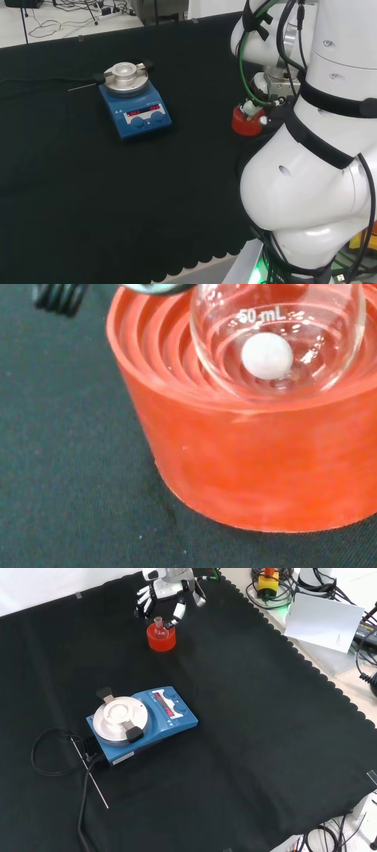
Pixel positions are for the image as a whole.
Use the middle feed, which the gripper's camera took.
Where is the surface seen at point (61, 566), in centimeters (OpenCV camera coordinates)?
(-3.6, 4.0, 16.0)

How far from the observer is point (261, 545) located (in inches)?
5.96

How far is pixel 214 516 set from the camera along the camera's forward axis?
0.158 meters

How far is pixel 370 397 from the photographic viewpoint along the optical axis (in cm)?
11.9

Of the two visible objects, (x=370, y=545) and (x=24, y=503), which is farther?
(x=24, y=503)

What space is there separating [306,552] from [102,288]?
0.575 ft

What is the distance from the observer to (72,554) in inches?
6.39

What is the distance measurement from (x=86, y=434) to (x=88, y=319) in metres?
0.075

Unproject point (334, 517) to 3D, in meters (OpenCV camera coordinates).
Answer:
(0.040, 0.025, 0.147)

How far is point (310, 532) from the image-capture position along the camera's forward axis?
0.151 meters

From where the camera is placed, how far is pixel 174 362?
6.31 inches

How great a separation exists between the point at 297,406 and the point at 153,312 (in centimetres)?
6.8

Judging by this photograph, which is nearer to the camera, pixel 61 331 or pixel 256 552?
pixel 256 552

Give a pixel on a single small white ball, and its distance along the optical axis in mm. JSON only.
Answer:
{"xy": [268, 357], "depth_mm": 140}

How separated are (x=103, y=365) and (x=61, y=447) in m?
0.045

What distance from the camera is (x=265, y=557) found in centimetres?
14.9

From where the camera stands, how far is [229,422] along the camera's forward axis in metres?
0.124

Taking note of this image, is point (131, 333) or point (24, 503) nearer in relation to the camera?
point (131, 333)
